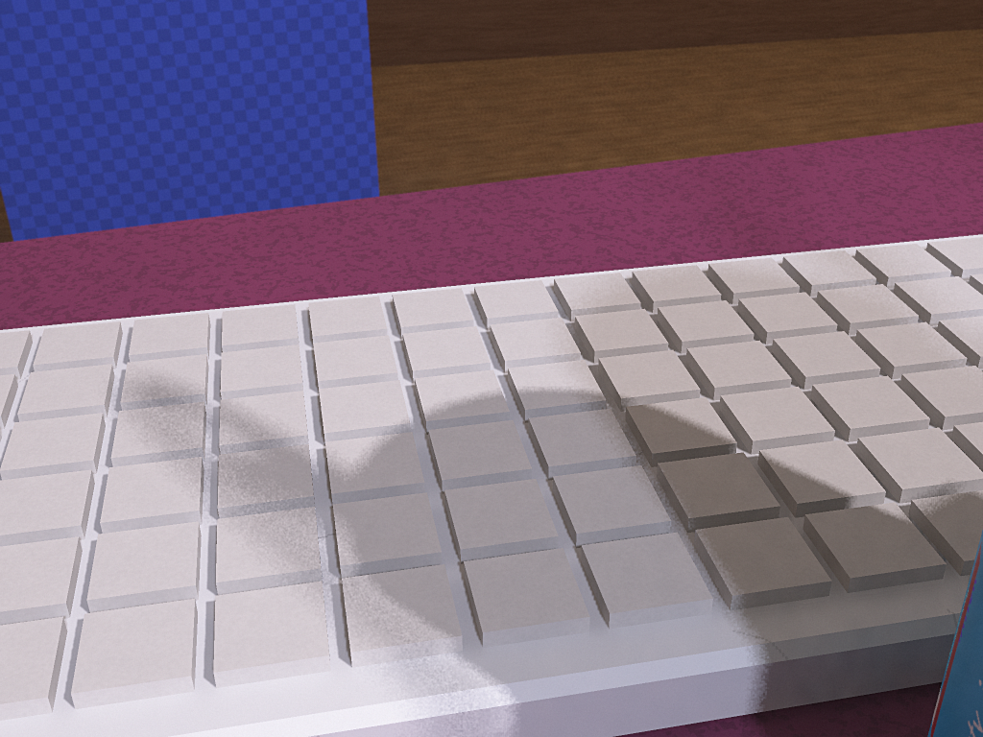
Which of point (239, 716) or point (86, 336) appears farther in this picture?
point (86, 336)

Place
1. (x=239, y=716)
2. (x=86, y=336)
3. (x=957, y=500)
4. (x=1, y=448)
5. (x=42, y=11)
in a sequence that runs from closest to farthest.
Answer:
(x=239, y=716) < (x=957, y=500) < (x=1, y=448) < (x=86, y=336) < (x=42, y=11)

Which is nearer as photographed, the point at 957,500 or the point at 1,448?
the point at 957,500

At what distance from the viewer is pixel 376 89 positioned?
10.266 feet

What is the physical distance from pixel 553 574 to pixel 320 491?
0.05m

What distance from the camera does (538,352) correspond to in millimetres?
231

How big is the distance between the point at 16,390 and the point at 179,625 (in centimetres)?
8.7

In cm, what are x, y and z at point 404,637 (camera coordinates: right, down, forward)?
(-1.2, 3.9, 16.1)

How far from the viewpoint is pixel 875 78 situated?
316.6 centimetres

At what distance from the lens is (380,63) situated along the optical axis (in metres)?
3.33

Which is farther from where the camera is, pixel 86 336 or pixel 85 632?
pixel 86 336

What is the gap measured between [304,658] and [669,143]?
266.0 cm

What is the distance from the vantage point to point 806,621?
167 mm

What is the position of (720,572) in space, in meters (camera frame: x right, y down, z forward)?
(0.035, 0.031, 0.172)

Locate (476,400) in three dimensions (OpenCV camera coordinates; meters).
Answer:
(-0.003, 0.006, 0.216)

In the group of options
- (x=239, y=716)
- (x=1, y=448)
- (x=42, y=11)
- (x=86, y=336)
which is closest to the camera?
(x=239, y=716)

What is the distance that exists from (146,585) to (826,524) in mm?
108

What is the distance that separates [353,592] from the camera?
0.17m

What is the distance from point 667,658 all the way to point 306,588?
55 mm

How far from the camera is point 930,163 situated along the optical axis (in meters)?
0.37

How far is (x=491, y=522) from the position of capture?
0.601ft

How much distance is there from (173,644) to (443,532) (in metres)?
0.05

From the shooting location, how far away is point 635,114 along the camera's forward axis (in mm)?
2908
